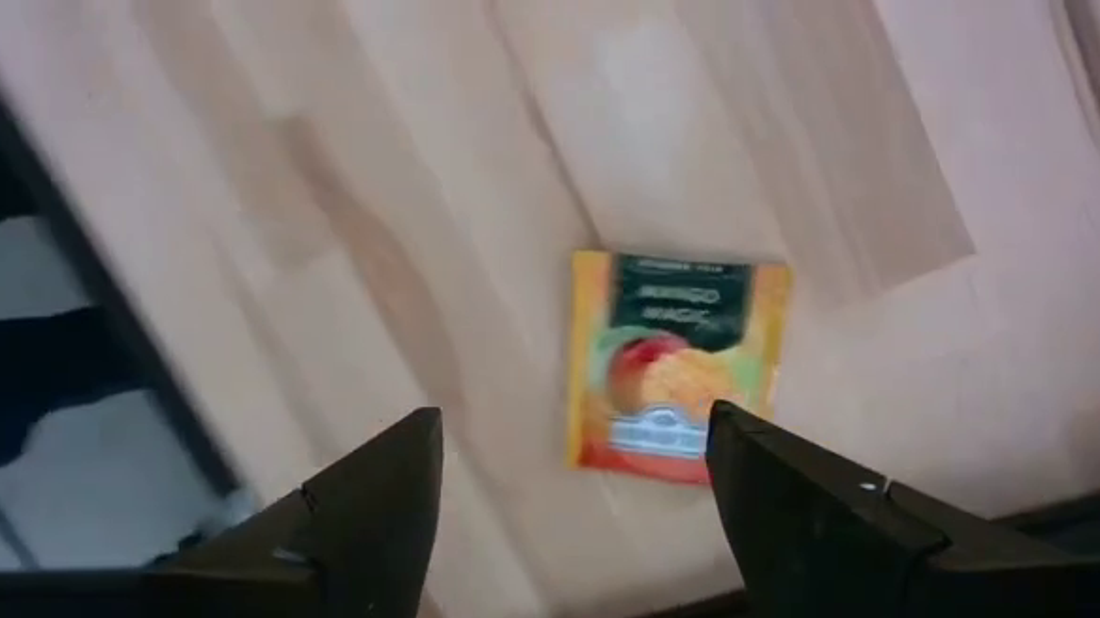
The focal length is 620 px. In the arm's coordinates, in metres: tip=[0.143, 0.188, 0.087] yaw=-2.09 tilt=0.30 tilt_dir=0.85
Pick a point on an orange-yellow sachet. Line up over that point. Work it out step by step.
Orange-yellow sachet: at (679, 364)
Spot straight below the gripper: (648, 307)
Offset right in the picture ≈ 0.010 m
Offset up in the picture ≈ -0.018 m
Picture right, in the arm's axes = (cos(yaw), sin(yaw)) = (cos(-2.09), sin(-2.09)) = (-0.496, -0.868)
Picture up, in the arm's axes = (-sin(yaw), cos(yaw)) = (0.868, -0.496)
Move = offset right × picture right + offset up × picture up = 0.010 × (-0.496, -0.868) + (-0.018) × (0.868, -0.496) = (-0.021, 0.000) m
Target = tip + move = (0.143, 0.188) + (-0.021, 0.000) = (0.122, 0.188) m
Distance to move = √((-0.021)² + 0.000²) = 0.021 m
Already lined up (within 0.02 m)? 0.021 ≥ 0.02, so no
